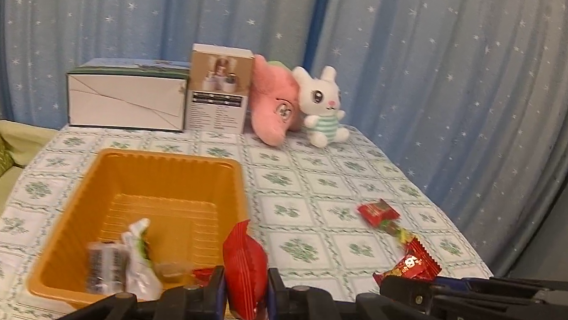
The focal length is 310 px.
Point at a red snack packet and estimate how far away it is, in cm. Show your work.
Location: (246, 268)
Opposite edges: (224, 273), (267, 268)
Span in pixels = sqrt((267 - 224)^2 + (273 - 268)^2) = 43 px
Real span: about 1.9 cm
Distance = focal length * real span / span in pixels = 310 * 1.9 / 43 = 13.7 cm
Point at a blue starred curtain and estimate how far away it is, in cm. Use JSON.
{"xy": [442, 40], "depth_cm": 76.2}
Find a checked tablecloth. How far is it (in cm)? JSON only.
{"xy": [297, 181], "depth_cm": 57.1}
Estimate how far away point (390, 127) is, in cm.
97.3
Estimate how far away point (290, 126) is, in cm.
75.6
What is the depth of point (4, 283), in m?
0.273
